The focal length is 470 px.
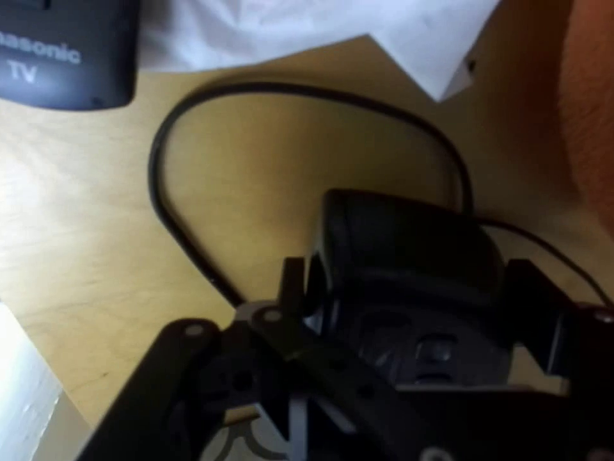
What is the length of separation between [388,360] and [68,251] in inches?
4.64

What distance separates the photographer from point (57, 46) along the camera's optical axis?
11.2cm

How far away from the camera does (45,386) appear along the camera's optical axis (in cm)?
42.1

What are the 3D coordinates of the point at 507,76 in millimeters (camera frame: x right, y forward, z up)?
(66, 153, 51)

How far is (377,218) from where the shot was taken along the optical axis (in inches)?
5.37

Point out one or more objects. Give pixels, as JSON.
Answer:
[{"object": "thin black cable", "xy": [288, 90]}]

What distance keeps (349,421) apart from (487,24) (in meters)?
0.125

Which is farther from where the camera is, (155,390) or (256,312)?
(256,312)

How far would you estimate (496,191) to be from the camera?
0.578ft

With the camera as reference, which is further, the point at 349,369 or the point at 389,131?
the point at 389,131

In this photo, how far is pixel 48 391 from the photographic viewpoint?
1.363 feet

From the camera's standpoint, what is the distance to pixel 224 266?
0.180 m

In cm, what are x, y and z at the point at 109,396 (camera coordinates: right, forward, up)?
(-8.6, 20.7, -7.3)

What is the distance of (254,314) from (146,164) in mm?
67

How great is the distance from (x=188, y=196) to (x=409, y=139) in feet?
0.257

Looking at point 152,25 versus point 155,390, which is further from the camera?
point 152,25

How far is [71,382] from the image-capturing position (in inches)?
7.88

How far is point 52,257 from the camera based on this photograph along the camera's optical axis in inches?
6.63
